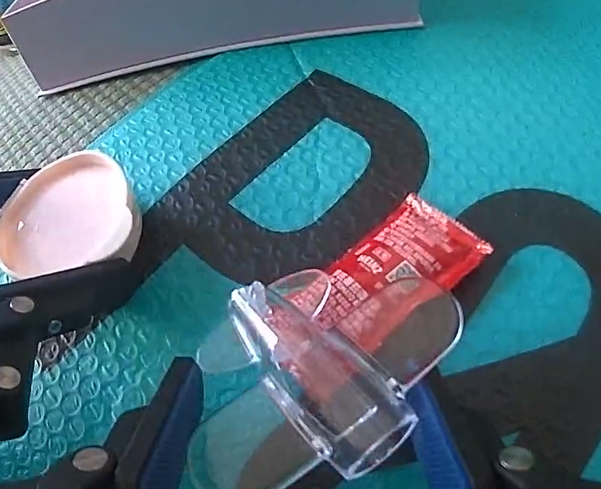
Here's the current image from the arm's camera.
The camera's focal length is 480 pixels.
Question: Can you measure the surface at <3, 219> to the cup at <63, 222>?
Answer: roughly 1 in

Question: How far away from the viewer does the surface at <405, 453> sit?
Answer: roughly 5 in

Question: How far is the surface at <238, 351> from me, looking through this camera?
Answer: roughly 5 in

